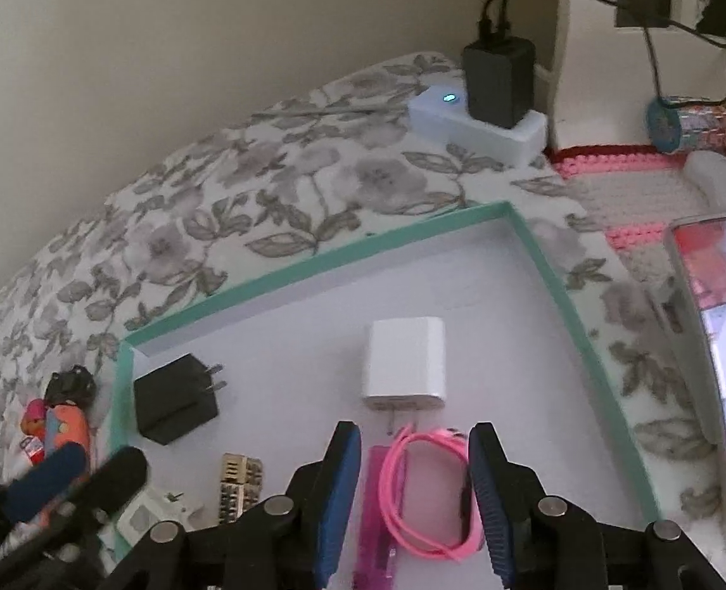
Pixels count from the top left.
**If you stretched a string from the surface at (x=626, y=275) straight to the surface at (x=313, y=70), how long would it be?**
About 45.6 centimetres

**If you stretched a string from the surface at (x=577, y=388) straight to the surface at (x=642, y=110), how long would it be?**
About 27.5 centimetres

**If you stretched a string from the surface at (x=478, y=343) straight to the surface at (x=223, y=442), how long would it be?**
About 16.5 centimetres

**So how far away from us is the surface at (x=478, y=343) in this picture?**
About 20.8 centimetres

